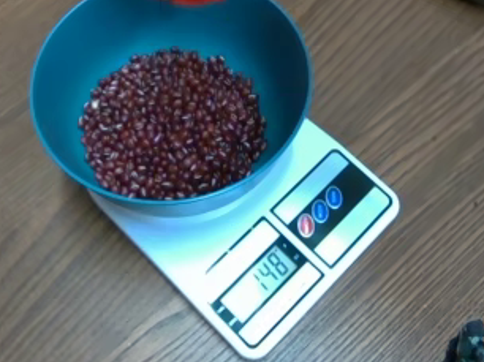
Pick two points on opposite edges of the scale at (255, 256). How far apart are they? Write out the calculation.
Real size ≈ 14.9 cm
Edge pixels: (171, 281), (321, 131)
Apparent size = √((321 − 171)² + (281 − 131)²) = 212 px
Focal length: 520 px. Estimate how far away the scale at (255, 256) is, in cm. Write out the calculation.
Distance = focal length × real size / apparent size = 520 × 14.9 / 212 = 36.5 cm
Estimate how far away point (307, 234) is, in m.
0.34
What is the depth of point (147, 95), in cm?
35.1
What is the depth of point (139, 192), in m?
0.32
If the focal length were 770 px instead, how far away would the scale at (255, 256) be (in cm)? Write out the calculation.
Distance = focal length × real size / apparent size = 770 × 14.9 / 212 = 54.1 cm
